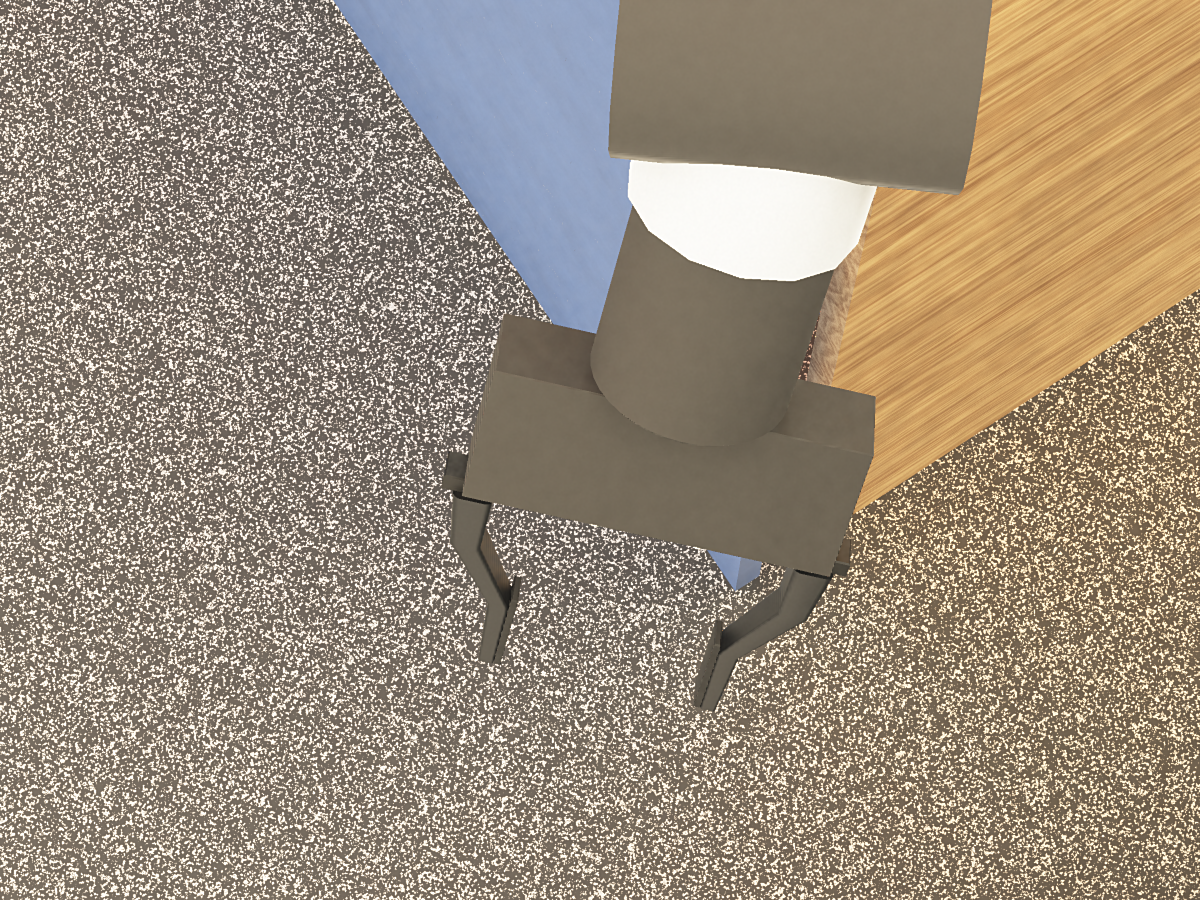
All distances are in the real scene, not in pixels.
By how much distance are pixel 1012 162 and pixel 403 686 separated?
2.654ft

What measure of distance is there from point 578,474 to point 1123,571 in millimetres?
1357

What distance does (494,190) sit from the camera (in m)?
2.337

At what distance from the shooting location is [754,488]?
1.103 metres

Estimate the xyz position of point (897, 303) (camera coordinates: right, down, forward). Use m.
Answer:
(0.159, -0.078, 1.864)

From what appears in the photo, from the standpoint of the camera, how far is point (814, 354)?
6.392ft

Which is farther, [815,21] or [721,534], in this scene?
[721,534]

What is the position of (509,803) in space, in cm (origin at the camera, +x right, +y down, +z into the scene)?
(-6.1, 24.0, 237.6)

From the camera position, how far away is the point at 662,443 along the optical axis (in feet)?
3.591

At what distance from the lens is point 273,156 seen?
2483 millimetres

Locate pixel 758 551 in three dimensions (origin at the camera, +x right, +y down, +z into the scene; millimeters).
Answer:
(51, 33, 1121)

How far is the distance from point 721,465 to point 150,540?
1.368 m

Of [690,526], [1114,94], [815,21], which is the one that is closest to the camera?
[815,21]

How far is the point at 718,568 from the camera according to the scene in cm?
241.2

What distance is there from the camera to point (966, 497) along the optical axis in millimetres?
2423

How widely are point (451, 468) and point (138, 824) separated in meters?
1.301

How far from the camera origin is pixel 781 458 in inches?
43.09

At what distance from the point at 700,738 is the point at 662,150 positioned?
142.2 cm

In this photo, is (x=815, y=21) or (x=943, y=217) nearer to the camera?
(x=815, y=21)

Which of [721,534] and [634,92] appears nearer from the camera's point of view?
[634,92]

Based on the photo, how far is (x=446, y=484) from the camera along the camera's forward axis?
1124 mm

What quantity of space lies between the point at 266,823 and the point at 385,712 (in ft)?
0.361

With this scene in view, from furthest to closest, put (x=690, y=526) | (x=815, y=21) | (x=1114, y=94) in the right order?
(x=1114, y=94)
(x=690, y=526)
(x=815, y=21)
